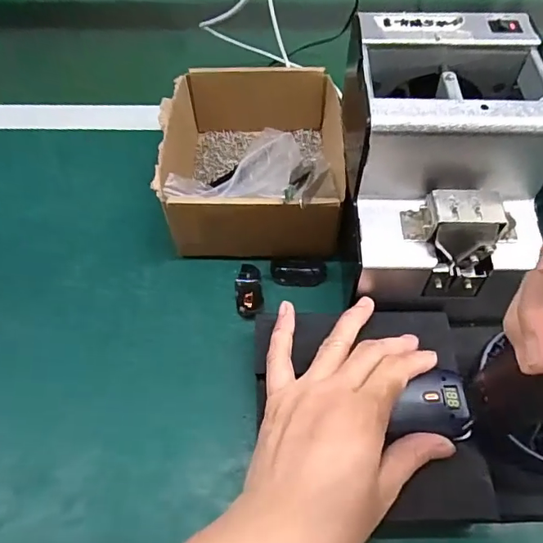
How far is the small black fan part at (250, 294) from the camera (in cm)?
39.4
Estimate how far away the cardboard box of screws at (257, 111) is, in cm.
44.0
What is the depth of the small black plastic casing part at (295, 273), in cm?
40.5
